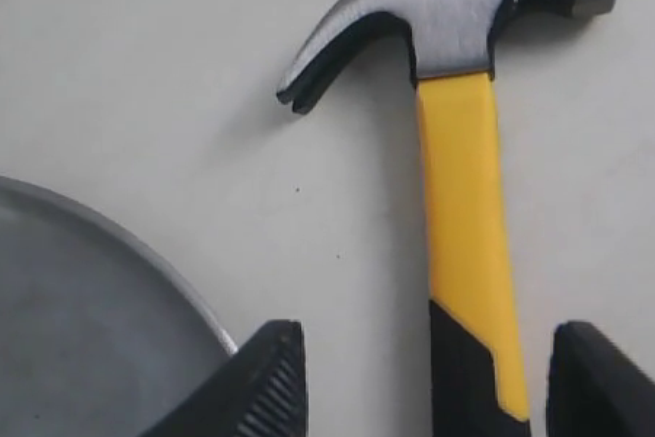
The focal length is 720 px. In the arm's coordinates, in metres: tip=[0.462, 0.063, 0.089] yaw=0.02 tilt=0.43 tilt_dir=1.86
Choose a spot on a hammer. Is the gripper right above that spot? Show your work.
Hammer: pixel (449, 2)
Where the gripper would land: (456, 301)
Gap right in the image ≈ -0.003 m
Gap up in the image ≈ 0.091 m
Image right, in the arm's axes = (cos(yaw), sin(yaw)) = (cos(0.02), sin(0.02)) = (1.000, 0.020)
Image up, in the arm's axes = (-sin(yaw), cos(yaw)) = (-0.020, 1.000)
Move = gap right · image right + gap up · image up = -0.003 · (1.000, 0.020) + 0.091 · (-0.020, 1.000) = (-0.005, 0.091) m
Target = tip + move = (0.462, 0.063) + (-0.005, 0.091) = (0.457, 0.154) m
Distance to move = √((-0.005)² + 0.091²) = 0.091 m
Lined up (within 0.02 m)? 0.091 ≥ 0.02, so no
